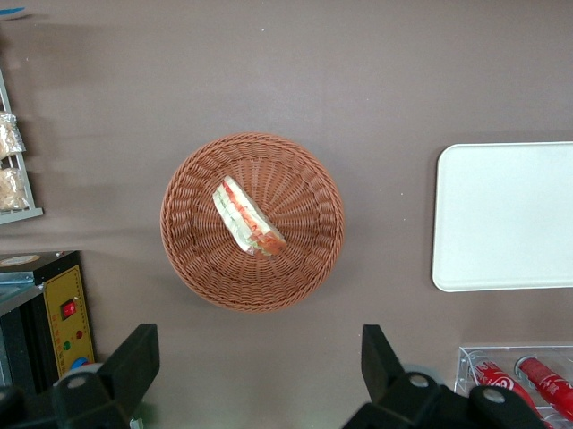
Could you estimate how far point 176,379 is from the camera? 25.9 inches
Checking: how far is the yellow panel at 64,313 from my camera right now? 21.6 inches
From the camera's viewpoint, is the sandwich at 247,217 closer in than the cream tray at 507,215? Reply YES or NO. YES
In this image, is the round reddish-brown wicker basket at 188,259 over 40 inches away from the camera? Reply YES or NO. NO
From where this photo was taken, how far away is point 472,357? 25.5 inches
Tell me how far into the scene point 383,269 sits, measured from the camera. 24.8 inches
